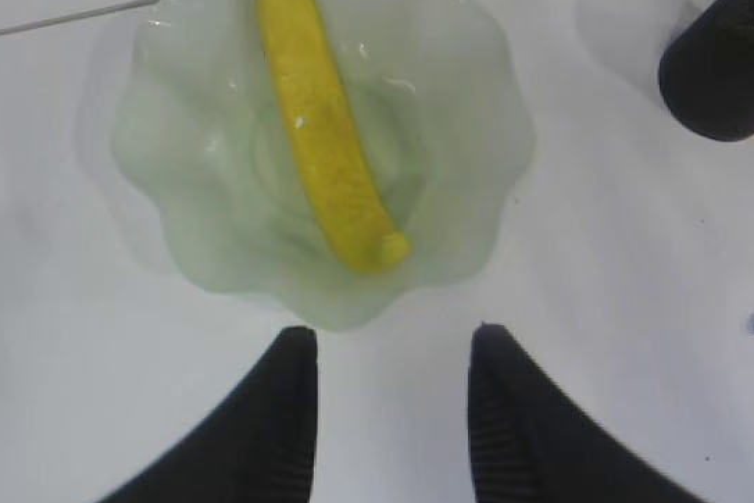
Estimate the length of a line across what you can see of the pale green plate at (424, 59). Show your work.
True span ≈ 21.1 cm
Opposite edges: (133, 62), (510, 188)
Apparent span = √((510 − 133)² + (188 − 62)²) = 397 px
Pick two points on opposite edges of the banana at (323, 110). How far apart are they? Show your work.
True span ≈ 3.6 cm
Opposite edges: (285, 126), (345, 102)
Apparent span = √((345 − 285)² + (126 − 102)²) = 65 px
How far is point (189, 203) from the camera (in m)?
0.359
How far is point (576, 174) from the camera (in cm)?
42.4
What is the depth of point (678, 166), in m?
0.434
